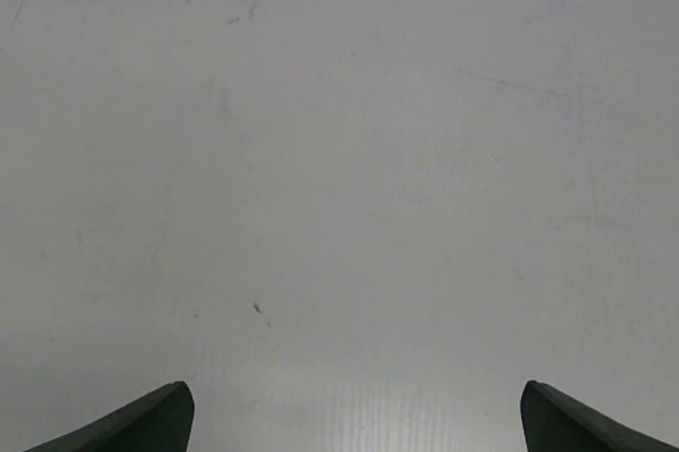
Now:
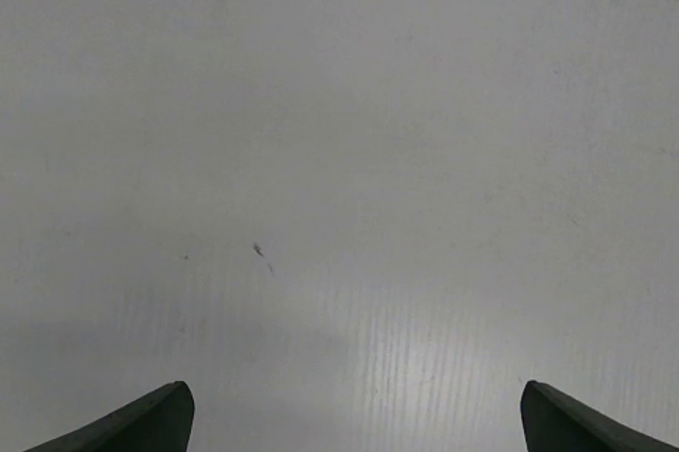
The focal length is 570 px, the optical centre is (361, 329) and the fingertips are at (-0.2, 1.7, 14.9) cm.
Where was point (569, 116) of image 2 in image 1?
[510, 193]
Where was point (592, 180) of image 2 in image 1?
[534, 243]
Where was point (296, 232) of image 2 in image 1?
[289, 293]
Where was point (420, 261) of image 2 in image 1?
[395, 315]
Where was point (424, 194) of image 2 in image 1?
[396, 258]
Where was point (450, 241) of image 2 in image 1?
[420, 296]
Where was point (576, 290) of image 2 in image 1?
[529, 335]
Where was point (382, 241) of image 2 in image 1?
[362, 299]
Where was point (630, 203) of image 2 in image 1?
[567, 261]
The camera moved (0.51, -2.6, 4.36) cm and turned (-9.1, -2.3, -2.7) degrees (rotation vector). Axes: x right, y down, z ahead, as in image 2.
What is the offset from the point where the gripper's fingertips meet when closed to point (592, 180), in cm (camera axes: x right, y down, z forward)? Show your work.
In image 1: (534, 243)
Lens distortion: small
Without the rotation = (534, 243) rotated by (9.1, 2.3, 2.7) degrees = (573, 155)
Shift in y = 155 - 180 = -25 px
Pixels from centre = 155 - 329 = -174 px
Depth = (focal length × move down - pixels from centre × move ahead) / shift = (570 × (-2.6) - (-174) × 4.36) / (-25) = (-1482 - (-758.64)) / (-25) = -723.36 / (-25) = 28.9 cm
Right of the camera = (x - centre x) × depth / focal length = (592 - 361) × 28.9 / 570 = 11.7 cm
Down from the camera = (y - centre y) × depth / focal length = (180 - 329) × 28.9 / 570 = -7.6 cm
Offset = (right, down, depth) - fingertips = (11.7, -7.6, 28.9) - (-0.2, 1.7, 14.9) = (11.9, -9.3, 14.0) cm
Between the fingers? no
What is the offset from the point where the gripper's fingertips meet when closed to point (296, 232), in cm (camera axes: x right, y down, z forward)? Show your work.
In image 1: (289, 293)
Lens distortion: small
Without the rotation = (289, 293) rotated by (9.1, 2.3, 2.7) degrees = (315, 198)
Shift in y = 198 - 232 = -34 px
Pixels from centre = 198 - 329 = -131 px
Depth = (focal length × move down - pixels from centre × move ahead) / shift = (570 × (-2.6) - (-131) × 4.36) / (-34) = (-1482 - (-571.16)) / (-34) = -910.84 / (-34) = 26.8 cm
Right of the camera = (x - centre x) × depth / focal length = (296 - 361) × 26.8 / 570 = -3.1 cm
Down from the camera = (y - centre y) × depth / focal length = (232 - 329) × 26.8 / 570 = -4.6 cm
Offset = (right, down, depth) - fingertips = (-3.1, -4.6, 26.8) - (-0.2, 1.7, 14.9) = (-2.9, -6.3, 11.9) cm
Between the fingers? no
